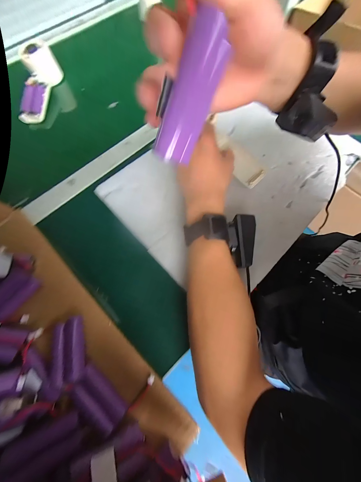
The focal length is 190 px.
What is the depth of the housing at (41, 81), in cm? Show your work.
Endpoints: (36, 39), (36, 124)
Actual size ≈ 17.6 cm
Size in pixels = 124 − 39 = 85 px
Depth = focal length × actual size ÷ size in pixels = 190 × 17.6 ÷ 85 = 39.3 cm
